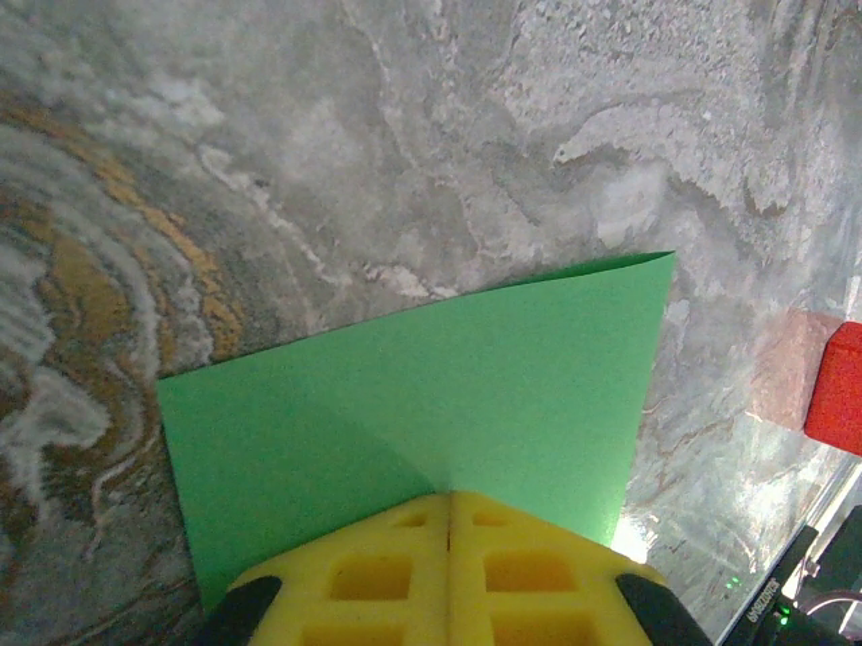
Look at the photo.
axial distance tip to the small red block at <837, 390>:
6 in
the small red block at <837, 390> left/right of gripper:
right
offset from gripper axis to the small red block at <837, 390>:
right: 8 in / down: 3 in
